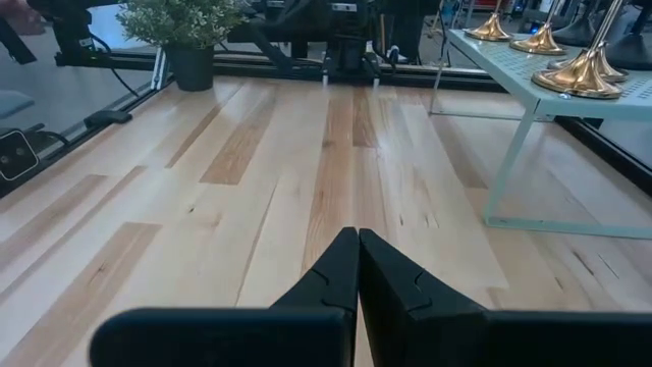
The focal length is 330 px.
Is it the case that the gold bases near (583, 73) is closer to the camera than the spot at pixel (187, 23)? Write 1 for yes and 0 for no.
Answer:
1
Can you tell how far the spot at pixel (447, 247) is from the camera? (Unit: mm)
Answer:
Close to 309mm.
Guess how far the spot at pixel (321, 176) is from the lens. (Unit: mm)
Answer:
About 398mm from the camera.
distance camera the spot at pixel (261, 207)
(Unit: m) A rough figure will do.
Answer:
0.34m, roughly.
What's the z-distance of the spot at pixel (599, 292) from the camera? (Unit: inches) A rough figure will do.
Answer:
About 11in from the camera.
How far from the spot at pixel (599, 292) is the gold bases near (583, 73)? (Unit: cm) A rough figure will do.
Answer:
Best guess: 18cm.
